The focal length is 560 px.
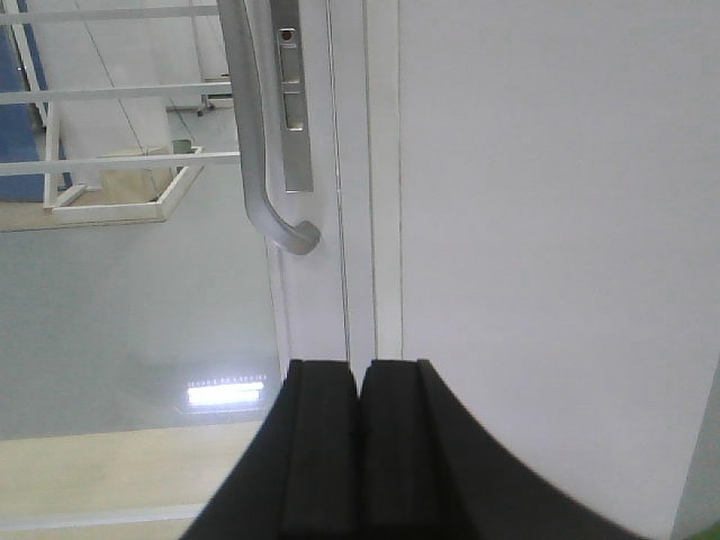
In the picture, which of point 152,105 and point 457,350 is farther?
point 457,350

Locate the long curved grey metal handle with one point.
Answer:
(261, 135)

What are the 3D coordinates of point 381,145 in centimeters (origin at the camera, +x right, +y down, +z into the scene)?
(2.3, -10.5, 55.8)

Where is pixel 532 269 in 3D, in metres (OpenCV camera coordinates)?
(0.195, 0.022, 0.628)

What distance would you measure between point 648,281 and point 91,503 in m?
0.951

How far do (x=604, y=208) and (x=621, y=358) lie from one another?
0.664 ft

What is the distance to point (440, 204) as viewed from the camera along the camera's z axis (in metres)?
0.589

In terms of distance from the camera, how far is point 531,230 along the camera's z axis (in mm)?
608

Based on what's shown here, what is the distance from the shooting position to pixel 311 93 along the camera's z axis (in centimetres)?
52.7

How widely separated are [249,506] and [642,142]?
23.77 inches

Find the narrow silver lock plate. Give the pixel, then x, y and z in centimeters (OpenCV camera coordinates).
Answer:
[295, 101], at (-6.1, -14.1, 53.0)

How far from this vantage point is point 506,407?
70.8cm

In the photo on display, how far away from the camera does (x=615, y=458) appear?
756 mm

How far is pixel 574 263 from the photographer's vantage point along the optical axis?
62.8cm

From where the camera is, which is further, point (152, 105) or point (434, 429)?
point (152, 105)

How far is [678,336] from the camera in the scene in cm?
67.4

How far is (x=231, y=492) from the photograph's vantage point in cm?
7.6

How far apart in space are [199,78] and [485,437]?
0.495 meters

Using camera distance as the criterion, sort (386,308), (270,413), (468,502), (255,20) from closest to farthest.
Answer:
1. (468,502)
2. (270,413)
3. (255,20)
4. (386,308)
